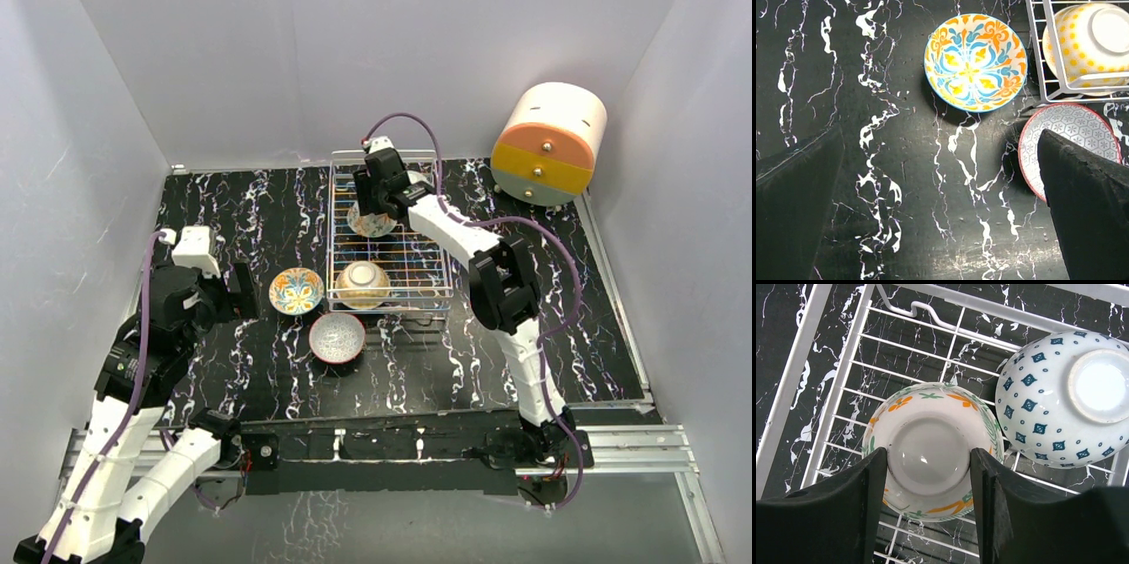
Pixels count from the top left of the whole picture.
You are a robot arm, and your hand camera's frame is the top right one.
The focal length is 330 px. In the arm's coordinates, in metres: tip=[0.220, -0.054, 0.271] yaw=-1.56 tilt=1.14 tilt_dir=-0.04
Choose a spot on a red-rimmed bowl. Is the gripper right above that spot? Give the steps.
Red-rimmed bowl: pixel (1074, 124)
Going straight down, the gripper lands at: (918, 164)
Error right in the picture: about 0.187 m
Error up in the picture: about 0.047 m
Picture right, in the arm's axes = (cos(yaw), sin(yaw)) = (cos(-1.56), sin(-1.56)) = (0.011, -1.000)
Picture up, in the arm's axes = (-sin(yaw), cos(yaw)) = (1.000, 0.011)
Move = error right * picture right + error up * picture up = 0.187 * (0.011, -1.000) + 0.047 * (1.000, 0.011) = (0.049, -0.186) m
Goal = tip + move = (0.220, -0.054) + (0.049, -0.186) = (0.269, -0.240) m
Length of the move = sqrt(0.049^2 + (-0.186)^2) = 0.192 m
Lined up (within 0.02 m)? 0.192 >= 0.02, so no
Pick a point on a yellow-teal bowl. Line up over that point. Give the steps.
Yellow-teal bowl: pixel (975, 61)
Going straight down, the gripper lands at: (918, 164)
Error right in the picture: about 0.070 m
Error up in the picture: about 0.130 m
Picture right, in the arm's axes = (cos(yaw), sin(yaw)) = (cos(-1.56), sin(-1.56)) = (0.011, -1.000)
Picture up, in the arm's axes = (-sin(yaw), cos(yaw)) = (1.000, 0.011)
Move = error right * picture right + error up * picture up = 0.070 * (0.011, -1.000) + 0.130 * (1.000, 0.011) = (0.131, -0.069) m
Goal = tip + move = (0.220, -0.054) + (0.131, -0.069) = (0.351, -0.123) m
Length of the move = sqrt(0.131^2 + (-0.069)^2) = 0.148 m
Already lined up (within 0.02 m)? 0.148 >= 0.02, so no
